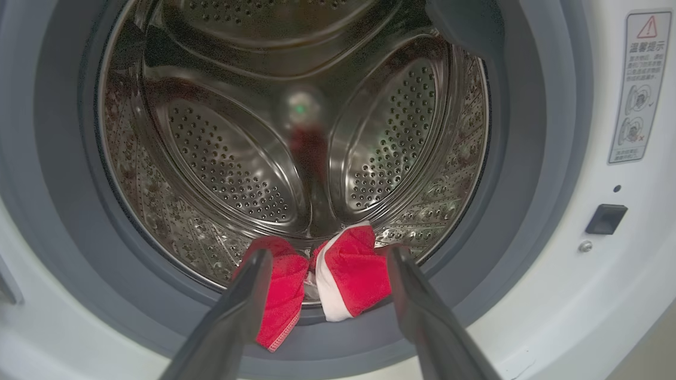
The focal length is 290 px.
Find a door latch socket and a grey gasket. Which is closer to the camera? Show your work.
Door latch socket: at (605, 218), depth ≈ 18.8 cm
Grey gasket: at (484, 299), depth ≈ 21.5 cm
Compare the depths: 18.8 < 21.5
Closer: door latch socket
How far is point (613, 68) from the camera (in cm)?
14.0
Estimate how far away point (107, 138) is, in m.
0.217
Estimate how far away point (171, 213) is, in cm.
45.9
